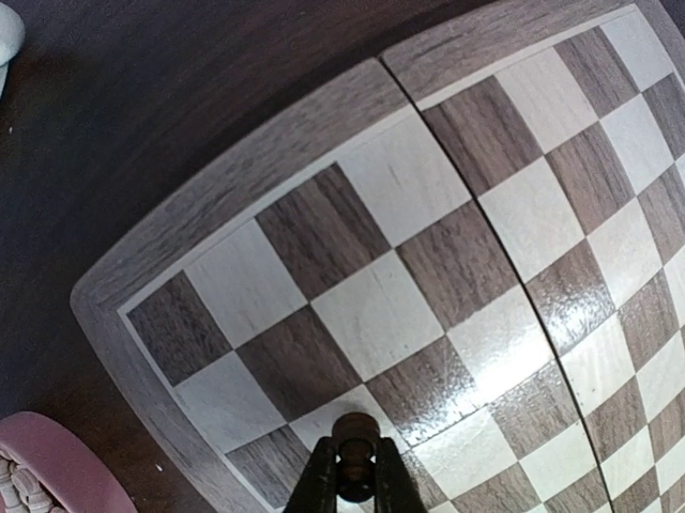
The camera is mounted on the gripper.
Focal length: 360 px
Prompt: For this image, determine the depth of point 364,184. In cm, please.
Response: Point 364,184 has a depth from the camera of 10.3 cm.

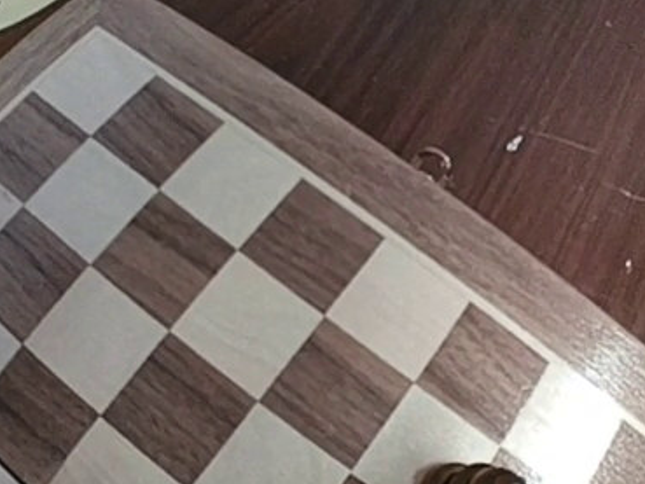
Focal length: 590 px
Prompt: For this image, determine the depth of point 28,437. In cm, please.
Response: Point 28,437 has a depth from the camera of 13.9 cm.

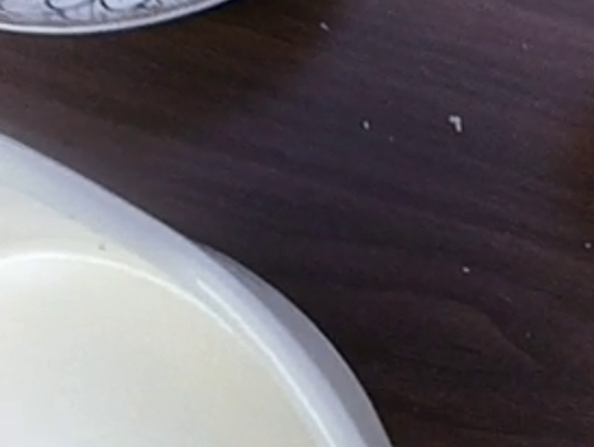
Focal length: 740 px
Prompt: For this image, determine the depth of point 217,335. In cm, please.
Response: Point 217,335 has a depth from the camera of 11.5 cm.

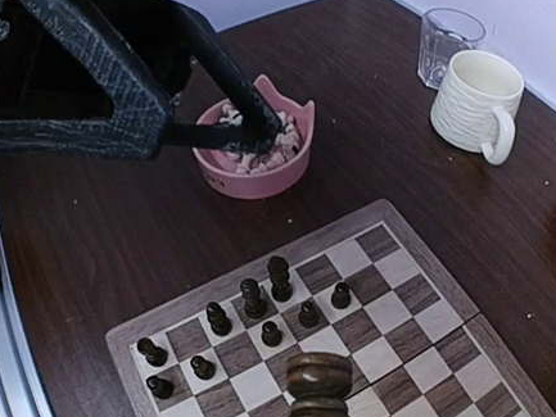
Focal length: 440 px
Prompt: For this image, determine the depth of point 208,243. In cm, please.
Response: Point 208,243 has a depth from the camera of 42.1 cm.

